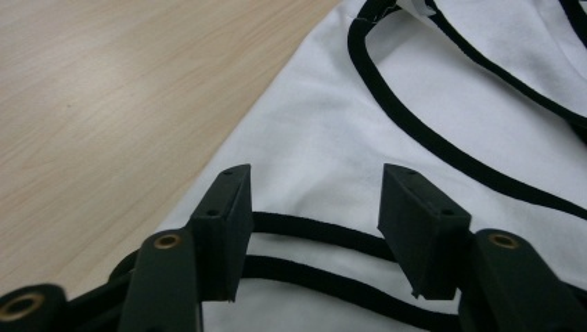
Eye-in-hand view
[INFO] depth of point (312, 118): 15.7 cm
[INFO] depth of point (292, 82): 16.8 cm
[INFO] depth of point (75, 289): 12.3 cm
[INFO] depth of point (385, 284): 11.8 cm
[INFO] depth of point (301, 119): 15.7 cm
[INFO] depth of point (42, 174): 14.7 cm
